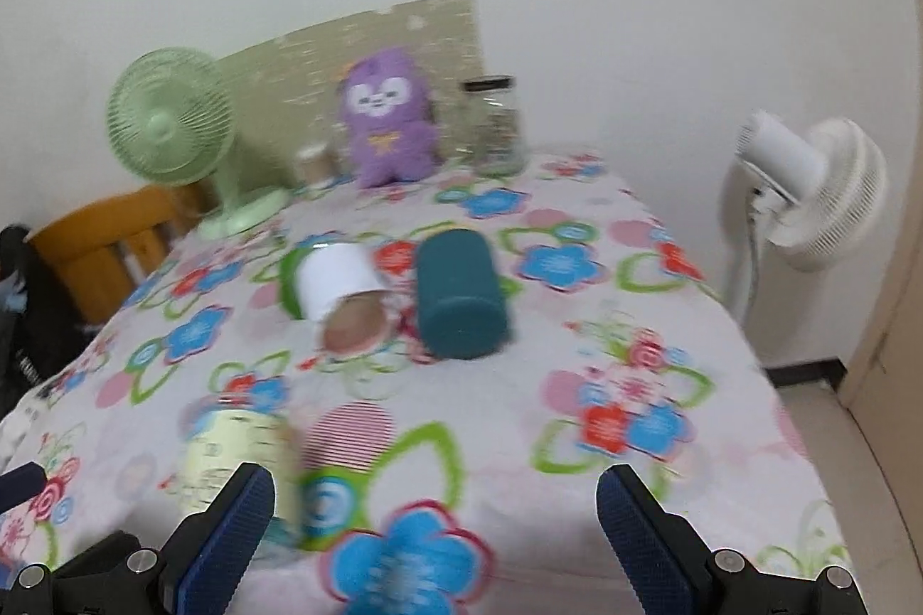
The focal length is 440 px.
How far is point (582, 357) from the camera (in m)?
0.283
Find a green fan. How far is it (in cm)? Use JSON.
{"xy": [171, 104], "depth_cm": 45.1}
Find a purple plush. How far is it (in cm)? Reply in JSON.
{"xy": [385, 89], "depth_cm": 56.7}
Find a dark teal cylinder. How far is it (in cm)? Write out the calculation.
Location: (463, 320)
Endpoints: (418, 299), (501, 289)
Apparent span = √((501 - 418)² + (299 - 289)²) = 84 px
Real span ≈ 5.5 cm
Depth = focal length · real span / apparent span = 440 · 5.5 / 84 = 28.8 cm
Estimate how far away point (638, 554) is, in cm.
8.4
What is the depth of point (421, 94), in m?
0.582
